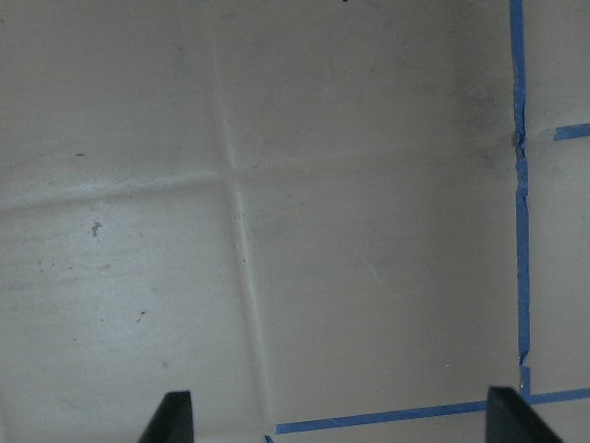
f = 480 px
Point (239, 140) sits 397 millimetres from the camera.
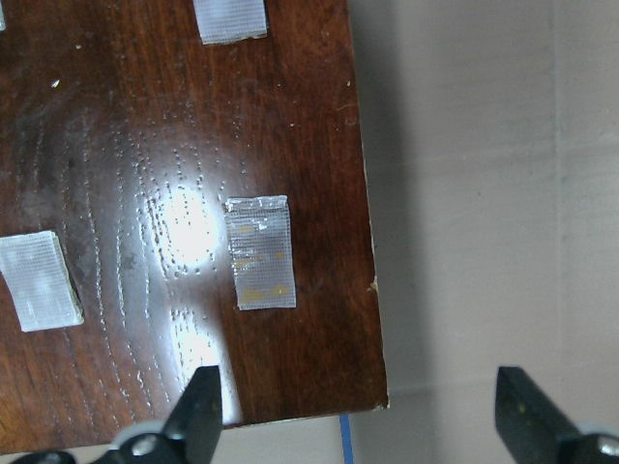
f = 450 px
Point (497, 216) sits 445 millimetres from the camera.
